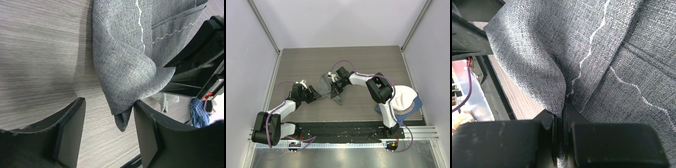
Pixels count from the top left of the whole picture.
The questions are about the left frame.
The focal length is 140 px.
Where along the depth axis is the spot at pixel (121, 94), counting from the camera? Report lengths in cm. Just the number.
14.7
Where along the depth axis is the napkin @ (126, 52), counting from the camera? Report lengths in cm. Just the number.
14.3
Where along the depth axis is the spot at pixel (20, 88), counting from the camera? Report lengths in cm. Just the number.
11.4
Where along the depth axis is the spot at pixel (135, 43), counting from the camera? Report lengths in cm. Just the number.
18.5
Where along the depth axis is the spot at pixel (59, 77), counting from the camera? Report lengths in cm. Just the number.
13.5
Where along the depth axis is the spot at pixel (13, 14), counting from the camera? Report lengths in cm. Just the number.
9.8
